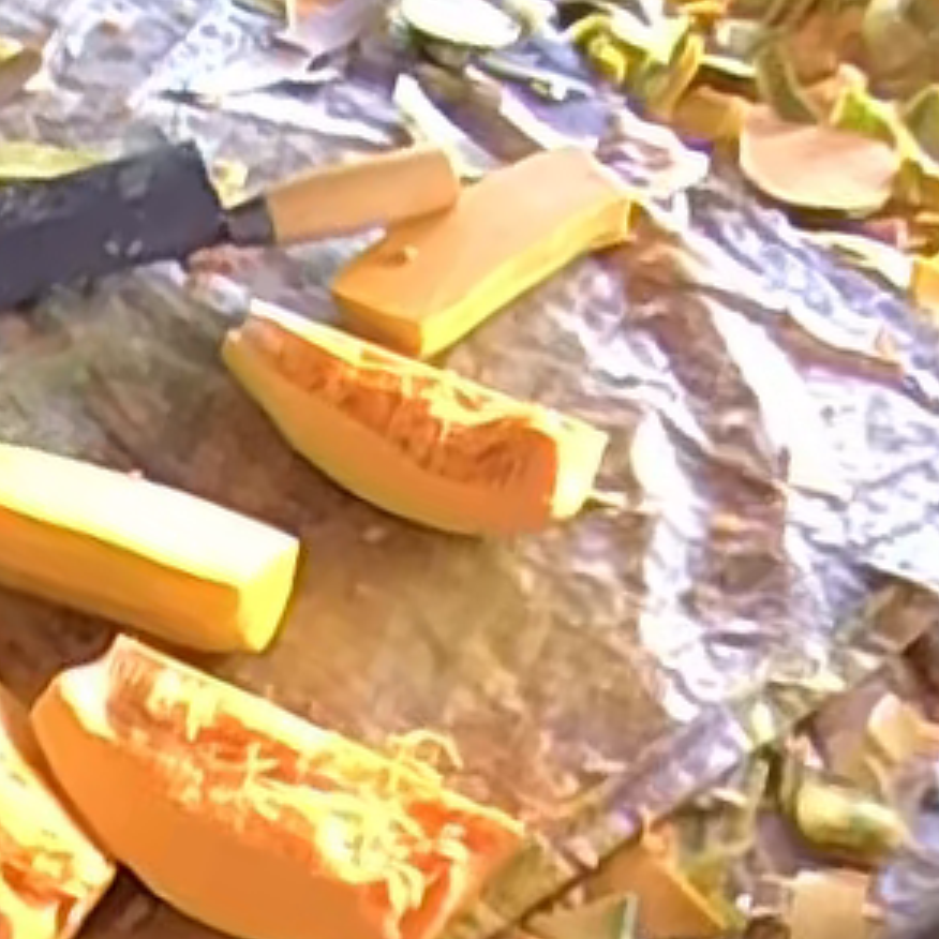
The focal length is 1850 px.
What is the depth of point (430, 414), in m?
0.69
